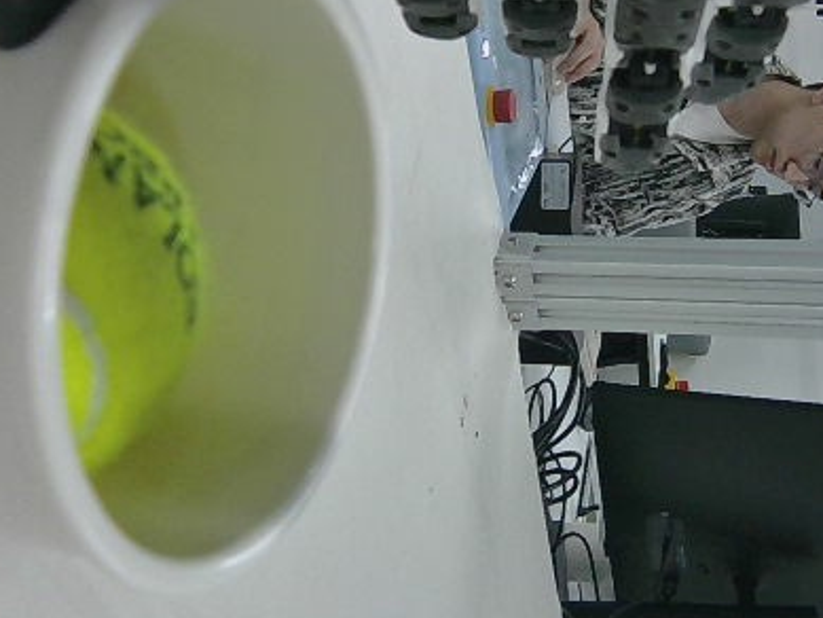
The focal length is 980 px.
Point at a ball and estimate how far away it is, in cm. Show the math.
Location: (119, 291)
Edge pixels: (123, 451), (140, 134)
Apparent size = sqrt((140 - 123)^2 + (451 - 134)^2) = 317 px
Actual size: about 6.3 cm
Depth = focal length * actual size / apparent size = 980 * 6.3 / 317 = 19.5 cm
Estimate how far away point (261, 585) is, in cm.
35.2
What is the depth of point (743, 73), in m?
0.239
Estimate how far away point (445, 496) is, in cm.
58.7
